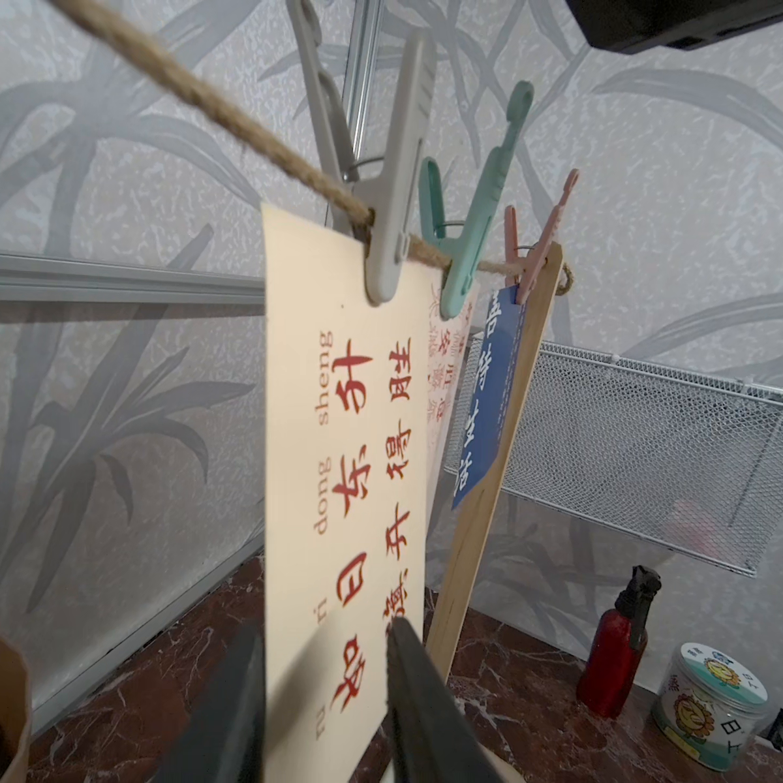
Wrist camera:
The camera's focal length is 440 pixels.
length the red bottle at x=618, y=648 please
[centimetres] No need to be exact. Looks like 18 centimetres.
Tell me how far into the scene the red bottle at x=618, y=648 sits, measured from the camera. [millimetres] Depth: 505 millimetres.
